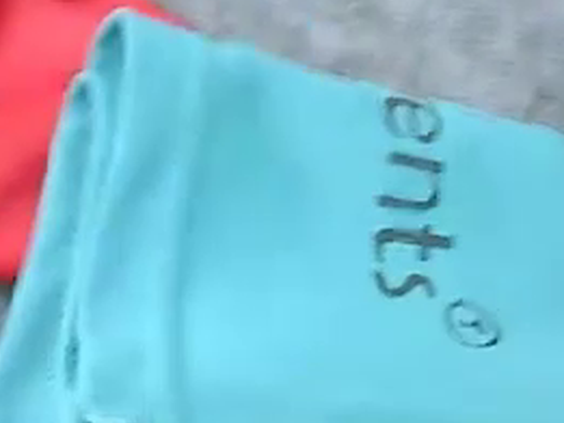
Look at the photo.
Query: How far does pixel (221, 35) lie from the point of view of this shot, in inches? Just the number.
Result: 8.7
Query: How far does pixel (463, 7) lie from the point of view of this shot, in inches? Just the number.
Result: 9.0
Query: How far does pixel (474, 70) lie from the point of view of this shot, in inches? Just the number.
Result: 8.9
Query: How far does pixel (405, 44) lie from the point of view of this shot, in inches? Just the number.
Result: 8.9
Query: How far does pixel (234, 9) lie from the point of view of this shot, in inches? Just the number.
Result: 8.8
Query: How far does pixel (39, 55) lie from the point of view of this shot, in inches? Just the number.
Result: 8.4
